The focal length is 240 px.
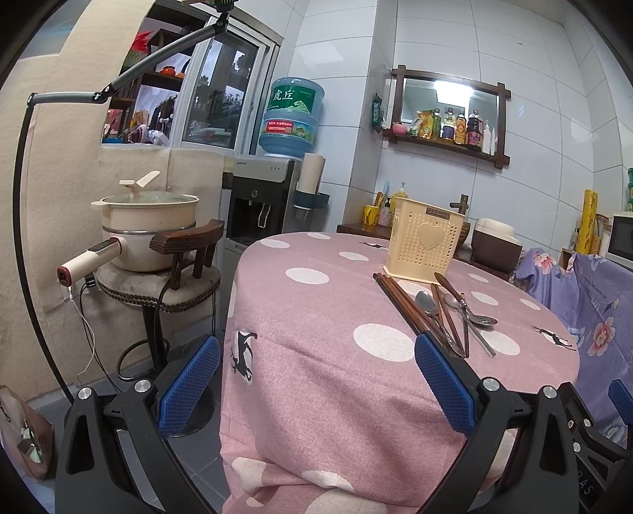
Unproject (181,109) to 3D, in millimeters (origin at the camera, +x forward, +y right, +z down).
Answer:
(726, -552, -632)

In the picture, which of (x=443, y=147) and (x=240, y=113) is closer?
(x=240, y=113)

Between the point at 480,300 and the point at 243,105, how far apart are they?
1281mm

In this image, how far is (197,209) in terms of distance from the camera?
0.963 meters

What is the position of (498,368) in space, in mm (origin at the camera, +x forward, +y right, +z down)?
(199, 206, 118)

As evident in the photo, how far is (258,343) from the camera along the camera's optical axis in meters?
0.228

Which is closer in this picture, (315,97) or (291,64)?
(315,97)

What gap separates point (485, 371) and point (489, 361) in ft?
0.090

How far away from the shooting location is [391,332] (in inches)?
10.28

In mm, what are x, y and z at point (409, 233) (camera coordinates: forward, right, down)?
(437, 177, -60)

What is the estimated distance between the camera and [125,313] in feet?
2.412

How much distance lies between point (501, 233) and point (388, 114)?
1007mm

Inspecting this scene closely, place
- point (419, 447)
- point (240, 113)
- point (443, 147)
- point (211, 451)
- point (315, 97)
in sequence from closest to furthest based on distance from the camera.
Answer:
point (419, 447)
point (211, 451)
point (315, 97)
point (240, 113)
point (443, 147)

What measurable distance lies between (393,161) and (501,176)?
67.3cm

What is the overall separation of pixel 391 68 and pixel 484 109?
65.0 centimetres

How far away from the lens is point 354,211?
48.03 inches

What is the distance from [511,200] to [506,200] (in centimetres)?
3.5

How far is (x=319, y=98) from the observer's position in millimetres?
953

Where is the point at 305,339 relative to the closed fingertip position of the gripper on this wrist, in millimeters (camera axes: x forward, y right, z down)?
(96, -11, 37)

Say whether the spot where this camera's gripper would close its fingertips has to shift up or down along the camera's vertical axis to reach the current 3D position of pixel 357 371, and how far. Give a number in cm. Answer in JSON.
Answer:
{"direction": "down", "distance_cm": 5.6}

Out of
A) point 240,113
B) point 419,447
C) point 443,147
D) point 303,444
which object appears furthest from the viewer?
point 443,147

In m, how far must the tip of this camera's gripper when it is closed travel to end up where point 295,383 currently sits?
0.093

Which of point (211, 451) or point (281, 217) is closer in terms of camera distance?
point (211, 451)

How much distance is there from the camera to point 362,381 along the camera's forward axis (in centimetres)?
18.0

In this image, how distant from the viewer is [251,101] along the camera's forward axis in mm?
1025

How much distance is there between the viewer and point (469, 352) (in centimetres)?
23.2

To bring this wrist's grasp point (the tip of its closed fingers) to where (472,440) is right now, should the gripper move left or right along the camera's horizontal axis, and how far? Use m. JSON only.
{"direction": "right", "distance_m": 0.041}
